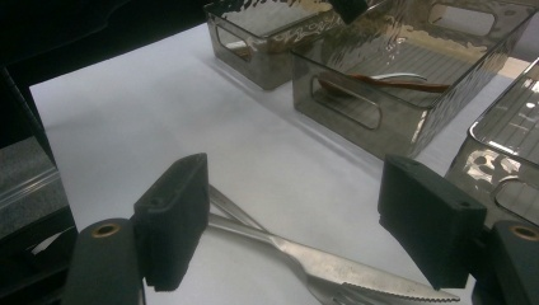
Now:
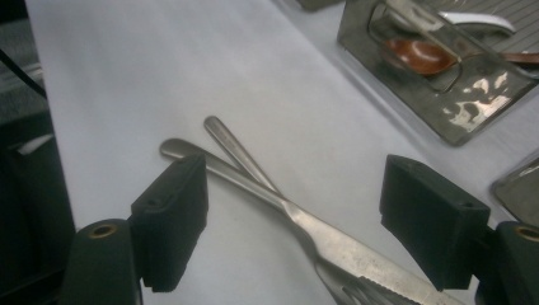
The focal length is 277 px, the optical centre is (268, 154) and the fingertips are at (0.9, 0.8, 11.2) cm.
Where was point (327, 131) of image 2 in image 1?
[298, 177]
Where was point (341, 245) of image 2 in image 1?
[323, 261]
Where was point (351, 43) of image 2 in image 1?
[304, 108]
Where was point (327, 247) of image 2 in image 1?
[312, 265]
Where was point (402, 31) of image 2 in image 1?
[338, 93]
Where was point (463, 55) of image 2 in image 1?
[378, 101]
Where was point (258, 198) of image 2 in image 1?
[251, 239]
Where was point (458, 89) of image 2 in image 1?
[385, 125]
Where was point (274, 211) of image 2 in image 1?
[265, 246]
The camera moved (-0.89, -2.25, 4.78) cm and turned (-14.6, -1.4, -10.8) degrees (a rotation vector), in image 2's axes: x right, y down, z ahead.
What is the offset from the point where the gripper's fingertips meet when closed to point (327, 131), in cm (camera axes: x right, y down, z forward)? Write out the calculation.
Same point in image 1: (298, 177)
Lens distortion: small
Without the rotation = (298, 177) rotated by (14.6, 1.4, 10.8) degrees = (307, 112)
Shift in x = 307 - 327 = -20 px
Pixels from centre = 307 - 268 = 39 px
Depth = (focal length · move right - pixels from centre · move ahead) / shift = (277 · (-0.89) - 39 · 4.78) / (-20) = (-246.53 - 186.42) / (-20) = -432.95 / (-20) = 21.6 cm
Right of the camera = (x - centre x) · depth / focal length = (327 - 268) · 21.6 / 277 = 4.6 cm
Down from the camera = (y - centre y) · depth / focal length = (131 - 154) · 21.6 / 277 = -1.8 cm
From the fingertips = (right, down, depth) - fingertips = (4.6, -1.8, 21.6) - (0.9, 0.8, 11.2) = (3.7, -2.6, 10.4) cm
Between the fingers? no
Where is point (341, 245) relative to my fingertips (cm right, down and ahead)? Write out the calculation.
Same point in image 1: (323, 261)
Lens distortion: small
Without the rotation = (323, 261) rotated by (14.6, 1.4, 10.8) degrees = (313, 195)
Shift in y = 195 - 245 = -50 px
Pixels from centre = 195 - 154 = 41 px
Depth = (focal length · move down - pixels from centre · move ahead) / shift = (277 · (-2.25) - 41 · 4.78) / (-50) = (-623.25 - 195.98) / (-50) = -819.23 / (-50) = 16.4 cm
Right of the camera = (x - centre x) · depth / focal length = (341 - 268) · 16.4 / 277 = 4.3 cm
Down from the camera = (y - centre y) · depth / focal length = (245 - 154) · 16.4 / 277 = 5.4 cm
From the fingertips = (right, down, depth) - fingertips = (4.3, 5.4, 16.4) - (0.9, 0.8, 11.2) = (3.4, 4.6, 5.2) cm
Between the fingers? no
